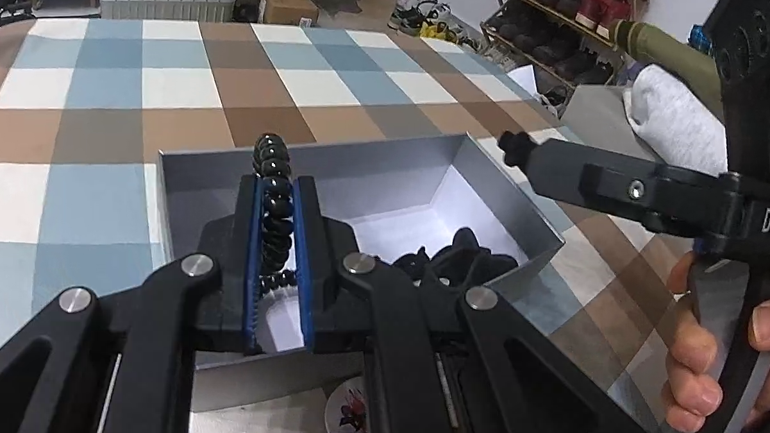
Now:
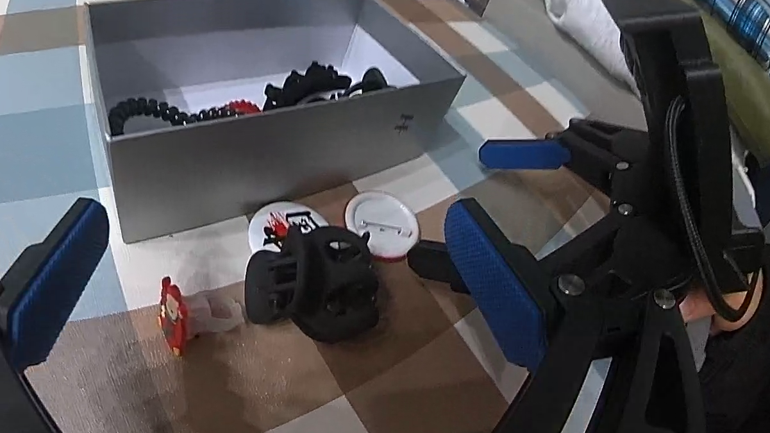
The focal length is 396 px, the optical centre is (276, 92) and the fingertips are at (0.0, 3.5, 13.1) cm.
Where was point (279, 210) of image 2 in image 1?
[359, 387]
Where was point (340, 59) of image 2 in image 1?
[428, 197]
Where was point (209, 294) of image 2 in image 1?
out of view
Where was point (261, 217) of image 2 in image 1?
[340, 395]
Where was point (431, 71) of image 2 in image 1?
[533, 239]
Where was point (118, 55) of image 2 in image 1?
[194, 203]
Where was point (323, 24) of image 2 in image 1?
[415, 166]
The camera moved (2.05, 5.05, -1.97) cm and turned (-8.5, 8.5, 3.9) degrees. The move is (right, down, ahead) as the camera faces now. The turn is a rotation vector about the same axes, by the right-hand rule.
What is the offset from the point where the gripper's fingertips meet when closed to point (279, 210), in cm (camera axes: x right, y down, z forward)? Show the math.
In image 1: (359, 387)
Lens distortion: too large to triangulate
Depth by eye ~ 17.8 cm
Right of the camera = (x - centre x) * depth / focal length = (279 - 276) * 17.8 / 396 = 0.1 cm
Down from the camera = (y - centre y) * depth / focal length = (210 - 92) * 17.8 / 396 = 5.3 cm
Offset = (right, down, depth) - fingertips = (0.1, 5.3, 17.8) - (0.0, 3.5, 13.1) = (0.1, 1.8, 4.7) cm
Between the fingers? no
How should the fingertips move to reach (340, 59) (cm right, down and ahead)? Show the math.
In image 1: (428, 197)
Lens distortion: too large to triangulate
Depth by eye ~ 28.4 cm
Right of the camera = (x - centre x) * depth / focal length = (340 - 276) * 28.4 / 396 = 4.6 cm
Down from the camera = (y - centre y) * depth / focal length = (59 - 92) * 28.4 / 396 = -2.4 cm
Offset = (right, down, depth) - fingertips = (4.6, -2.4, 28.4) - (0.0, 3.5, 13.1) = (4.6, -5.9, 15.3) cm
Between the fingers? no
